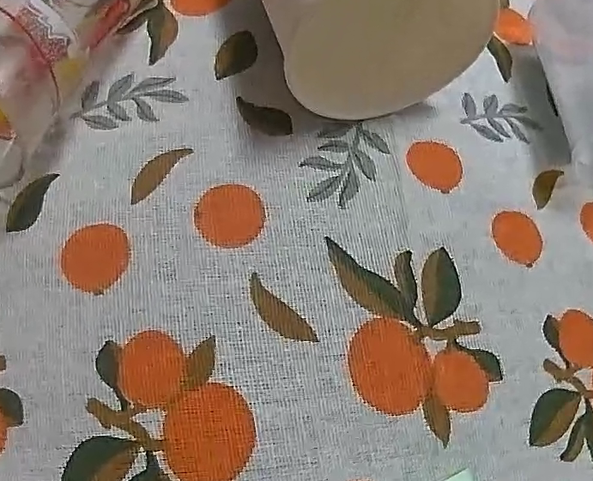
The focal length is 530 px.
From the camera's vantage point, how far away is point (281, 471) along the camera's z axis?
0.128 metres

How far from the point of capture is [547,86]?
0.213 meters

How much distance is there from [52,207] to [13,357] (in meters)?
0.046

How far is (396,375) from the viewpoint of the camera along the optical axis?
144 mm

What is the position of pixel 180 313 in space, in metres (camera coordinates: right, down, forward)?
(-0.032, 0.019, 0.143)

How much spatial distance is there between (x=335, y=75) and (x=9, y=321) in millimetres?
118

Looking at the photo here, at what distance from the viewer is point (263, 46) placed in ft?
0.624

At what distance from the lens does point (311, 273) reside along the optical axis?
15.4cm

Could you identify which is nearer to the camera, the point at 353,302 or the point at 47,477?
the point at 47,477

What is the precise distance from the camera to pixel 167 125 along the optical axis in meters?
0.169

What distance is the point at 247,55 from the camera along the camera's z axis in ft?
0.614

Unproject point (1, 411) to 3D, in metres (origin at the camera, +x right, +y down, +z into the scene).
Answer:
(-0.083, 0.040, 0.123)

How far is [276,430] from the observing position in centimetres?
13.3

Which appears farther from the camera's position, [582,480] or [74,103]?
[74,103]

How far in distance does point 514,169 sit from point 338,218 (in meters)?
0.074

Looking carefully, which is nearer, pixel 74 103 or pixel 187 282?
pixel 187 282

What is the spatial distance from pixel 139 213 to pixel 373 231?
72 mm

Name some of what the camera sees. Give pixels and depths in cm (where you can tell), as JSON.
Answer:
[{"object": "printed clear glass", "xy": [6, 34]}, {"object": "white paper cup", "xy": [366, 17], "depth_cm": 14.1}, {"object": "orange-print tablecloth", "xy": [315, 266], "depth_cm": 15.5}]
